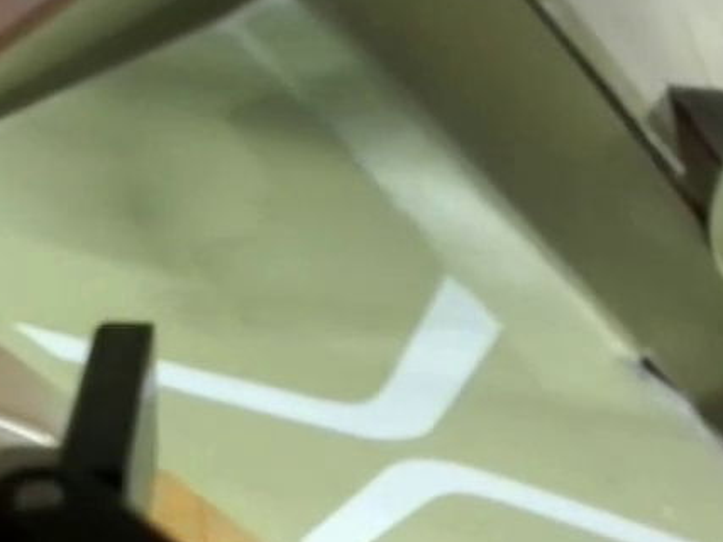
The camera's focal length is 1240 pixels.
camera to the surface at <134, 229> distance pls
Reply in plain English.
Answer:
The camera is 16.2 cm from the surface at <134, 229>.
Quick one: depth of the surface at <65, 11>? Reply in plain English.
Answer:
I'd say 14.8 cm.
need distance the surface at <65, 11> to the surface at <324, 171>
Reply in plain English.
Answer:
I get 3.9 cm.
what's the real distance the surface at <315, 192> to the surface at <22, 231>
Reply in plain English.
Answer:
Looks like 5.1 cm.
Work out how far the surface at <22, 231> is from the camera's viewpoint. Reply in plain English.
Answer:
It's roughly 17.2 cm from the lens.
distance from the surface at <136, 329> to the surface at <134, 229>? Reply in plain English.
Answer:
Best guess: 2.0 cm.
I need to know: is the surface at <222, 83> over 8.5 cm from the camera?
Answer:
yep
